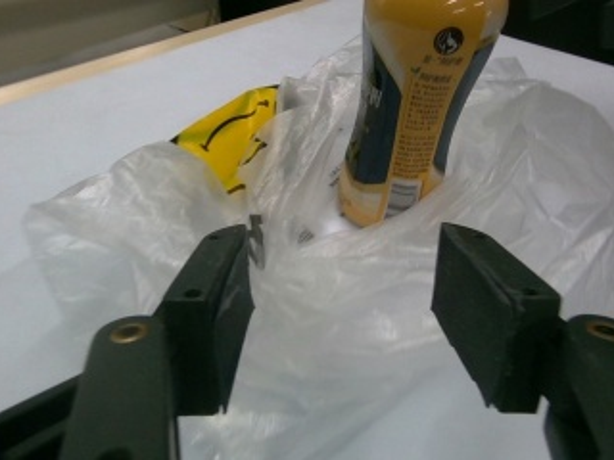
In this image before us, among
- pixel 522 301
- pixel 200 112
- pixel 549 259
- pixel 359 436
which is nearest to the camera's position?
pixel 522 301

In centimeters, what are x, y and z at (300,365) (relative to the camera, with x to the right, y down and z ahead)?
(-0.3, 6.1, 18.7)

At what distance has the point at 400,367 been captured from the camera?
0.193 m

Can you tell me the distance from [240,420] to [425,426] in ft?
0.253

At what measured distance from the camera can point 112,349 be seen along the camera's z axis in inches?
2.55

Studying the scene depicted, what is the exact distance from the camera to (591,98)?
0.405 meters

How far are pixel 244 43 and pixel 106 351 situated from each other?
1.403 feet

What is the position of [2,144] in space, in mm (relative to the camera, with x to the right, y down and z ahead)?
(-213, -60, 288)

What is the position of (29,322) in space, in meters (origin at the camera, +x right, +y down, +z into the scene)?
(-0.132, 0.044, 0.196)

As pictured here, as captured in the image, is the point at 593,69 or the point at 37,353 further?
the point at 593,69

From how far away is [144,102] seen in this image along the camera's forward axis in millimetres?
340

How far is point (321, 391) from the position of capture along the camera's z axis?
0.595 feet

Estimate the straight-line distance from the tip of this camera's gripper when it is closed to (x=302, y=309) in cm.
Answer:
9.4

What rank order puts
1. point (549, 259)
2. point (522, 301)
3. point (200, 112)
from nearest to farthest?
point (522, 301)
point (549, 259)
point (200, 112)

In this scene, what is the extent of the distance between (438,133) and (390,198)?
42mm

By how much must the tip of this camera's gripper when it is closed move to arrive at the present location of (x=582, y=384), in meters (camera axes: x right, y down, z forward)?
(0.030, 0.014, -0.055)

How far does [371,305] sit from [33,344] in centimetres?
15.9

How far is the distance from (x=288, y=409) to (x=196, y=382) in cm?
11.4

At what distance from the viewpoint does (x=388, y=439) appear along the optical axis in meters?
0.170

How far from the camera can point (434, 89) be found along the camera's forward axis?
0.581ft

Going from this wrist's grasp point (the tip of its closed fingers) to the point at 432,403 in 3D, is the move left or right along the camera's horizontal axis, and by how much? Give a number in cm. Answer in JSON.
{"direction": "right", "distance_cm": 4.6}

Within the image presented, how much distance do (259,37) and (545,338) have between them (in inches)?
17.64

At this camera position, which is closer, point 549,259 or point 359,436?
point 359,436

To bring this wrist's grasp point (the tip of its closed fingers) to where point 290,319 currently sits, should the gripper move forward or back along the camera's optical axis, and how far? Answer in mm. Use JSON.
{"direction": "forward", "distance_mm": 85}

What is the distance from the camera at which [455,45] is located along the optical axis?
6.39 inches

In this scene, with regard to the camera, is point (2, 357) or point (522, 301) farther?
point (2, 357)

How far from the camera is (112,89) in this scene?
0.350 metres
